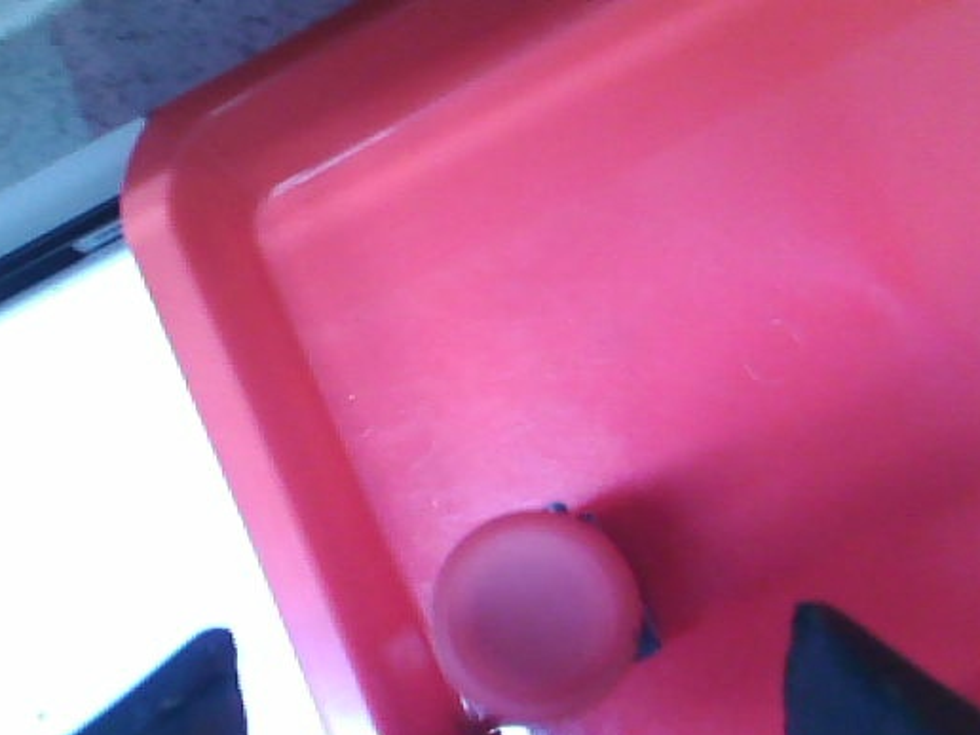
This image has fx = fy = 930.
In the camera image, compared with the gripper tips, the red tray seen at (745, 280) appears higher.
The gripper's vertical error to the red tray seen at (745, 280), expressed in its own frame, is 2.3 centimetres up.
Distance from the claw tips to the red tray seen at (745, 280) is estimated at 15.7 centimetres.
